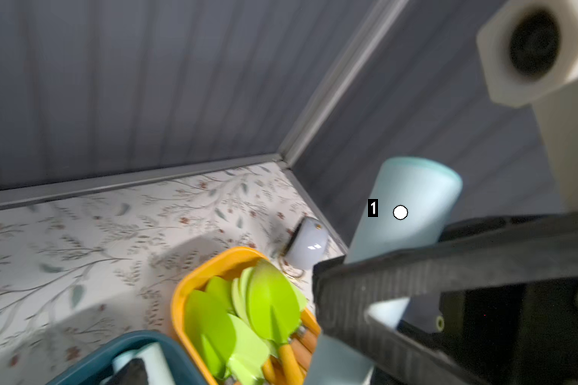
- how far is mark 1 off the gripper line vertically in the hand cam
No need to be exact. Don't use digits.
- up: six centimetres
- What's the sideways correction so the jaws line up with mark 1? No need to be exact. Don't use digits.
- right: four centimetres
